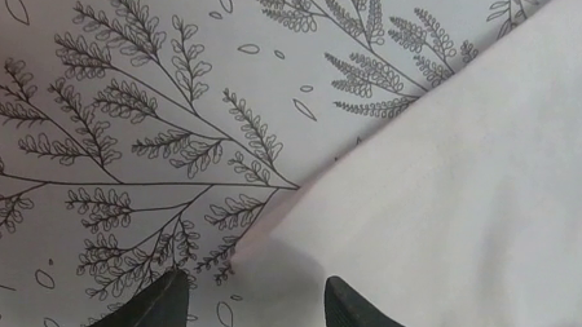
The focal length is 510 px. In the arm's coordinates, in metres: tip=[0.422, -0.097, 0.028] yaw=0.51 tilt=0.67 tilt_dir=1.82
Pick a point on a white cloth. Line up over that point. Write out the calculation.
White cloth: at (506, 220)
Where the gripper would land: (244, 273)
Error right in the image ~ 0.089 m
Error up in the image ~ 0.014 m
Image right, in the arm's axes = (cos(yaw), sin(yaw)) = (cos(0.51), sin(0.51)) = (0.873, 0.488)
Image up, in the arm's axes = (-sin(yaw), cos(yaw)) = (-0.488, 0.873)
Move = error right * image right + error up * image up = 0.089 * (0.873, 0.488) + 0.014 * (-0.488, 0.873) = (0.071, 0.056) m
New position = tip + move = (0.422, -0.097) + (0.071, 0.056) = (0.493, -0.041) m
Length of the move = sqrt(0.071**2 + 0.056**2) = 0.090 m
Already lined up (within 0.02 m)? 0.090 >= 0.02, so no
